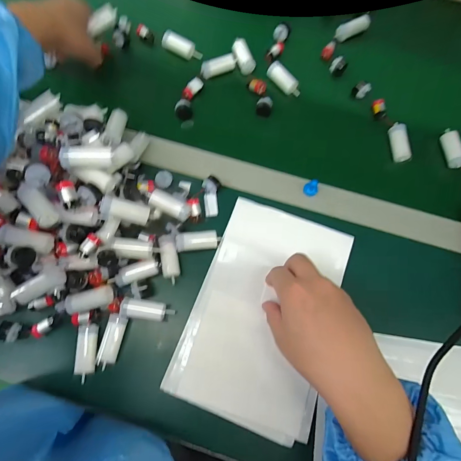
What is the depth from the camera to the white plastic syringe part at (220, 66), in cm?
46.4
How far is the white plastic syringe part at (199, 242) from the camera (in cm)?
37.0
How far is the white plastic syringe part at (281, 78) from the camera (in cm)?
45.4
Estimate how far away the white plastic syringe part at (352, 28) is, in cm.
49.1
